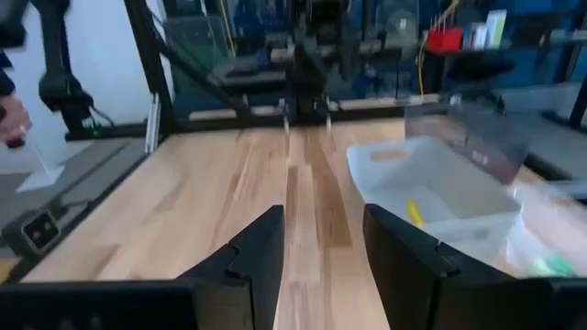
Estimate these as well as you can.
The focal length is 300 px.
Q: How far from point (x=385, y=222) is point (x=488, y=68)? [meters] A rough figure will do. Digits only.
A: 4.13
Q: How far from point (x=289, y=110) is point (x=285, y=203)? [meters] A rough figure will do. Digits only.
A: 0.36
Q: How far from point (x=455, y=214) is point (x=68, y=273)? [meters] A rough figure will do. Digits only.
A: 0.50
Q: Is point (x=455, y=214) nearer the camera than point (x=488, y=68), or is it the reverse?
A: point (x=455, y=214)
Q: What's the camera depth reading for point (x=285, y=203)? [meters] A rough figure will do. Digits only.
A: 0.46
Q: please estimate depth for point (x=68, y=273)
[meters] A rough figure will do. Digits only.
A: 0.36
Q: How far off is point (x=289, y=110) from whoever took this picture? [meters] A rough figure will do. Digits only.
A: 0.76
